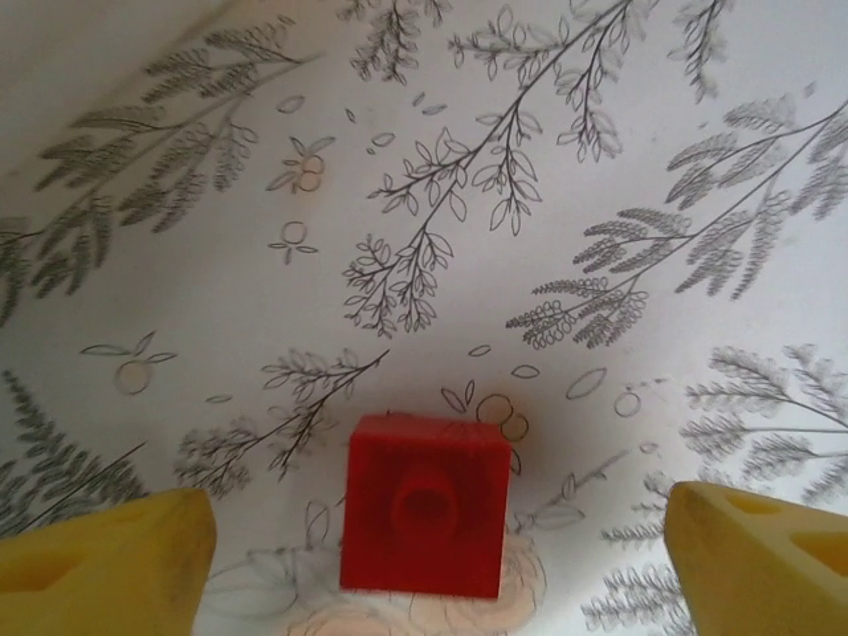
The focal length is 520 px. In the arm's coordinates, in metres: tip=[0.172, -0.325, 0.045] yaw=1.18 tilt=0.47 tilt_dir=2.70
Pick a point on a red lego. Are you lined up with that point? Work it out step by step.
Red lego: at (428, 480)
Spot straight below the gripper: (436, 492)
Gap right in the picture ≈ -0.001 m
Gap up in the picture ≈ 0.003 m
Picture right, in the arm's axes = (cos(yaw), sin(yaw)) = (cos(1.18), sin(1.18)) = (0.381, 0.925)
Picture up, in the arm's axes = (-sin(yaw), cos(yaw)) = (-0.925, 0.381)
Move = gap right * picture right + gap up * picture up = -0.001 * (0.381, 0.925) + 0.003 * (-0.925, 0.381) = (-0.003, 0.000) m
Goal = tip + move = (0.172, -0.325) + (-0.003, 0.000) = (0.169, -0.325) m
Length of the move = sqrt((-0.003)^2 + 0.000^2) = 0.003 m
Lined up (within 0.02 m)? 0.003 < 0.02, so yes
